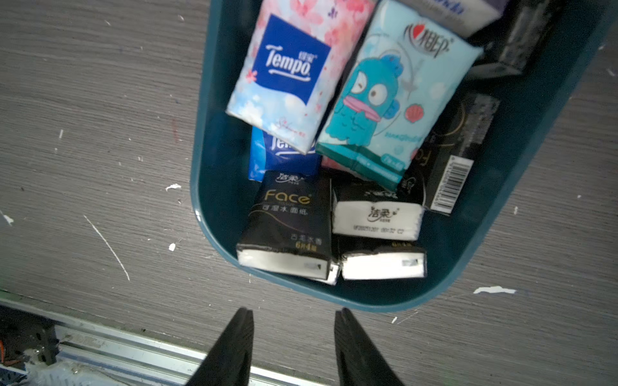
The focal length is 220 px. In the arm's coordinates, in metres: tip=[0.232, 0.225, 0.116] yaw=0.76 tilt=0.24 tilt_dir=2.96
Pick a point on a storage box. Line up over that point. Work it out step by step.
Storage box: at (213, 214)
Going straight down, the gripper lands at: (316, 220)
Gap right in the picture ≈ -0.063 m
Gap up in the picture ≈ 0.025 m
Picture right, in the arm's axes = (cos(yaw), sin(yaw)) = (cos(0.76), sin(0.76)) = (0.725, 0.689)
Picture up, in the arm's axes = (-sin(yaw), cos(yaw)) = (-0.689, 0.725)
Move = gap right × picture right + gap up × picture up = -0.063 × (0.725, 0.689) + 0.025 × (-0.689, 0.725) = (-0.063, -0.025) m
Goal = tip + move = (0.232, 0.225) + (-0.063, -0.025) = (0.169, 0.200) m
Distance to move = √((-0.063)² + (-0.025)²) = 0.068 m
Lined up before the move (within 0.02 m)? 0.068 ≥ 0.02, so no
